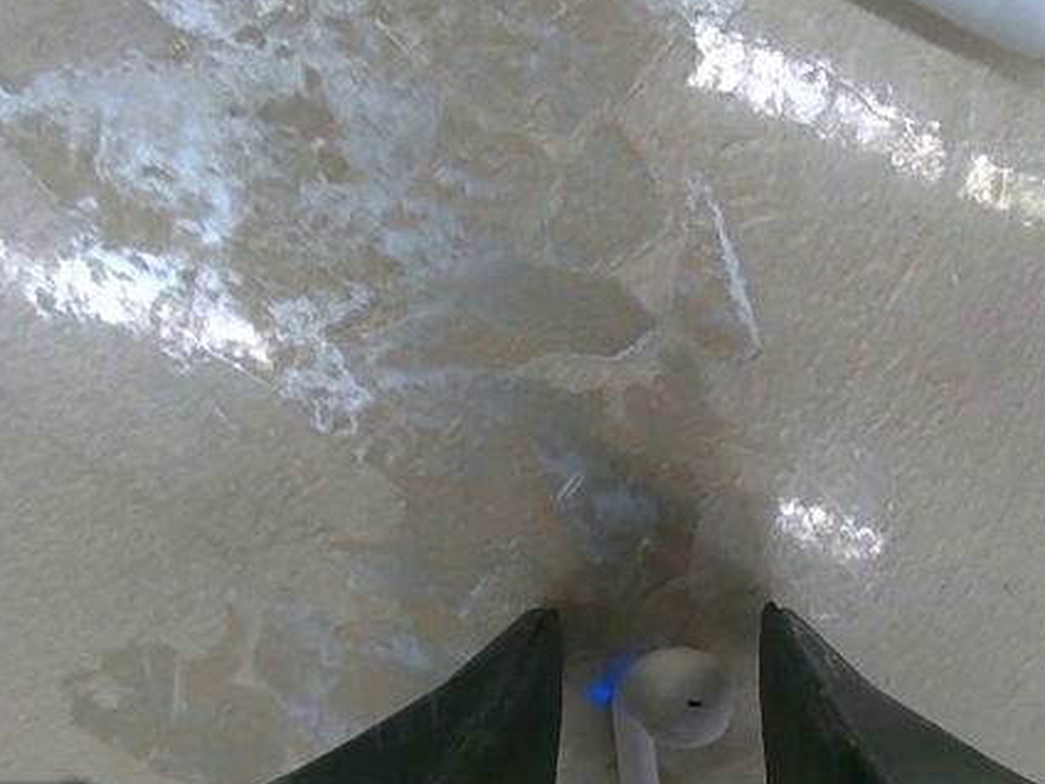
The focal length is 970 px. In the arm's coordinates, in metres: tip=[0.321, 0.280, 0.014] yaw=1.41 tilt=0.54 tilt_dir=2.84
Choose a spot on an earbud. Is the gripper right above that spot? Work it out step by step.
Earbud: pixel (676, 698)
Going straight down, the gripper lands at: (654, 618)
Error right in the picture: about 0.003 m
Error up in the picture: about -0.013 m
Picture right, in the arm's axes = (cos(yaw), sin(yaw)) = (cos(1.41), sin(1.41)) = (0.160, 0.987)
Picture up, in the arm's axes = (-sin(yaw), cos(yaw)) = (-0.987, 0.160)
Move = error right * picture right + error up * picture up = 0.003 * (0.160, 0.987) + (-0.013) * (-0.987, 0.160) = (0.013, 0.001) m
Goal = tip + move = (0.321, 0.280) + (0.013, 0.001) = (0.334, 0.281) m
Length of the move = sqrt(0.013^2 + 0.001^2) = 0.013 m
Lined up (within 0.02 m)? 0.013 < 0.02, so yes
